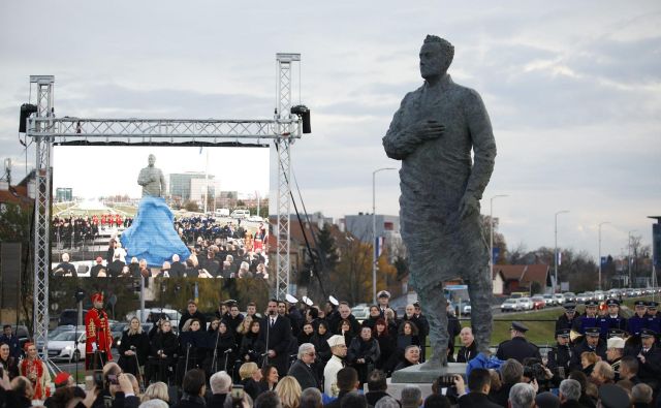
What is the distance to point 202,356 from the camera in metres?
19.1

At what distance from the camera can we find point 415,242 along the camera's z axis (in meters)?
10.9

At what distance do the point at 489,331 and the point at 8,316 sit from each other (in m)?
35.4

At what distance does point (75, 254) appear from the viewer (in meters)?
34.0

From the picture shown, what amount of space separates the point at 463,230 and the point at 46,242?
19.5 metres

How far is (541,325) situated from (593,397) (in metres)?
46.7

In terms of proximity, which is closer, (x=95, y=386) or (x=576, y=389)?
(x=576, y=389)

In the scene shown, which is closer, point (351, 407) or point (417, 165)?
point (351, 407)

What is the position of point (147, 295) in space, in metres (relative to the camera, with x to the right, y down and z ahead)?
(-9.32, 4.67, 59.72)

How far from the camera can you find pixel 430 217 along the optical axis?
35.7 feet

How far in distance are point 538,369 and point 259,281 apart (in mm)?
47881

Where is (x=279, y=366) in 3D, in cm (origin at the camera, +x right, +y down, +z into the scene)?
(-75, 239, 1728)

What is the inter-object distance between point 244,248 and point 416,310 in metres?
15.7

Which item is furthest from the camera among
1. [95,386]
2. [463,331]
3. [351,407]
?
[463,331]

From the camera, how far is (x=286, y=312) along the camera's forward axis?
66.0 feet

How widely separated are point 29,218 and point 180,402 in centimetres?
4701

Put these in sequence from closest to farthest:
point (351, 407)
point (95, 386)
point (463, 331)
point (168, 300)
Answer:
point (351, 407) → point (95, 386) → point (463, 331) → point (168, 300)

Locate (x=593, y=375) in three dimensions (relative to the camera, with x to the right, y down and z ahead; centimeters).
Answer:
(222, 145, 991)

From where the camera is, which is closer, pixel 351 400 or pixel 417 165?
pixel 351 400

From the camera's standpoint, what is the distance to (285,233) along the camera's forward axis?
1234 inches

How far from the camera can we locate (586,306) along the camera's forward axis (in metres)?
17.2

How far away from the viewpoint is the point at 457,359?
14.2 metres

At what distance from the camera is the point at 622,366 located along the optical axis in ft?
33.9
